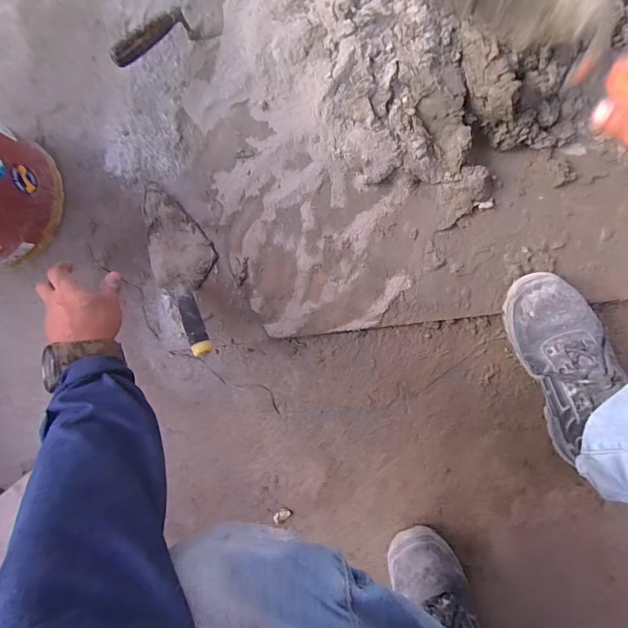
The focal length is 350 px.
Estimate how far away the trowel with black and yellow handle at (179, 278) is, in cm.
56.1
